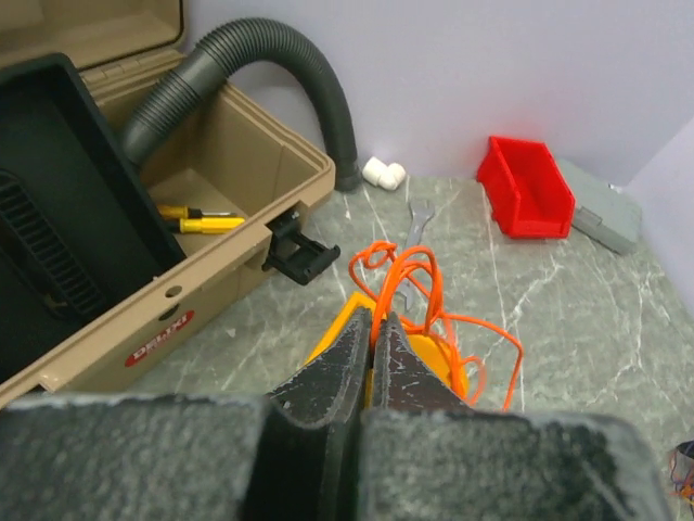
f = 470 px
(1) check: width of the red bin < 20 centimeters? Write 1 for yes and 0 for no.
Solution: 1
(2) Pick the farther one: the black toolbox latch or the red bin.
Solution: red bin
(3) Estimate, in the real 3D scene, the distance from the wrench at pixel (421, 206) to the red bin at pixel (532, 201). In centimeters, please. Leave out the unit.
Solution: 23.5
